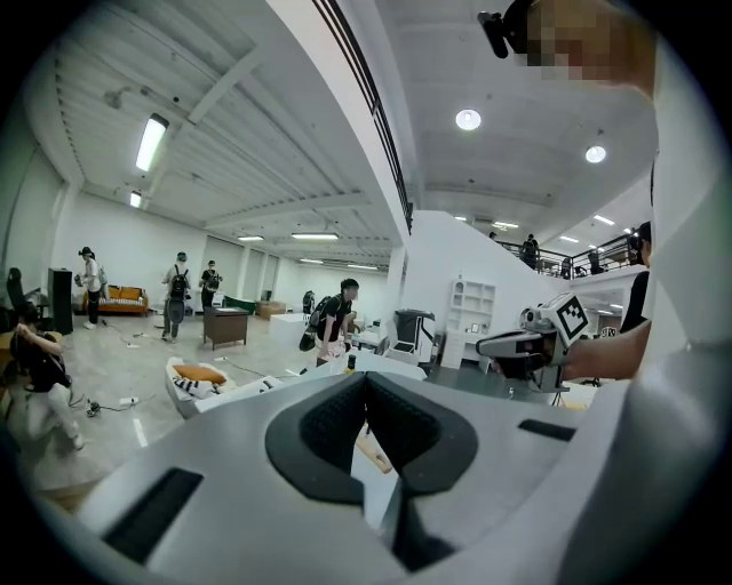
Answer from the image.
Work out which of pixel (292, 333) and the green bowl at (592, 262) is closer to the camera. no green bowl visible
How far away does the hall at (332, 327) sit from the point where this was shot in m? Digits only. 2.01
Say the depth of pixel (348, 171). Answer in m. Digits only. 1.86
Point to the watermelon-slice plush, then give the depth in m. not in view
